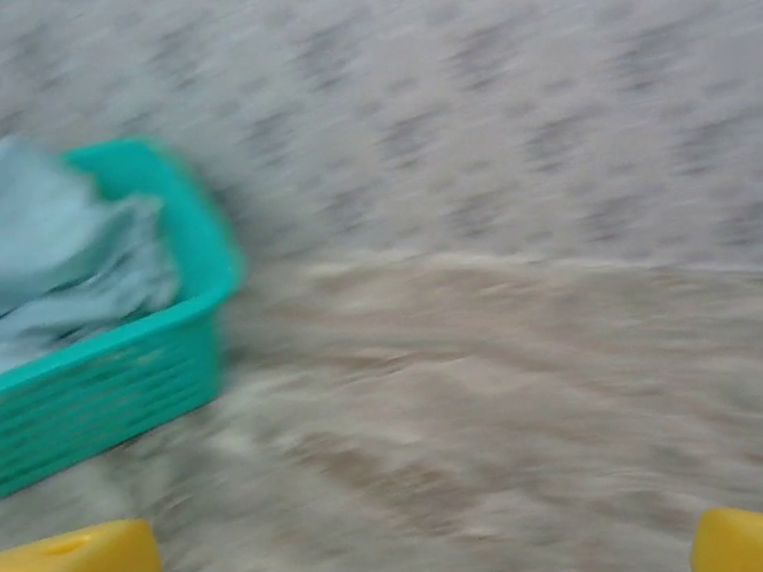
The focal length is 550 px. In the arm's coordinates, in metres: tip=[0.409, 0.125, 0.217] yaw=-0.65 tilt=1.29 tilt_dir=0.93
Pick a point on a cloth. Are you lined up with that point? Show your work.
Cloth: at (70, 263)
Spot straight below the gripper: below the image
Offset right in the image ≈ -0.246 m
Offset up in the image ≈ 0.269 m
Image right, in the arm's axes = (cos(yaw), sin(yaw)) = (cos(-0.65), sin(-0.65)) = (0.796, -0.605)
Image up, in the arm's axes = (-sin(yaw), cos(yaw)) = (0.605, 0.796)
Move = offset right × image right + offset up × image up = -0.246 × (0.796, -0.605) + 0.269 × (0.605, 0.796) = (-0.033, 0.363) m
Goal = tip + move = (0.409, 0.125) + (-0.033, 0.363) = (0.376, 0.488) m
Length of the move = √((-0.033)² + 0.363²) = 0.364 m
Lined up (within 0.02 m)? 0.364 ≥ 0.02, so no
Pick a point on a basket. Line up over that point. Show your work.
Basket: at (60, 409)
Spot straight below the gripper: below the image
Offset right in the image ≈ -0.202 m
Offset up in the image ≈ 0.149 m
Image right, in the arm's axes = (cos(yaw), sin(yaw)) = (cos(-0.65), sin(-0.65)) = (0.796, -0.605)
Image up, in the arm's axes = (-sin(yaw), cos(yaw)) = (0.605, 0.796)
Move = offset right × image right + offset up × image up = -0.202 × (0.796, -0.605) + 0.149 × (0.605, 0.796) = (-0.071, 0.241) m
Goal = tip + move = (0.409, 0.125) + (-0.071, 0.241) = (0.338, 0.366) m
Length of the move = √((-0.071)² + 0.241²) = 0.251 m
Lined up already (within 0.02 m)? 0.251 ≥ 0.02, so no
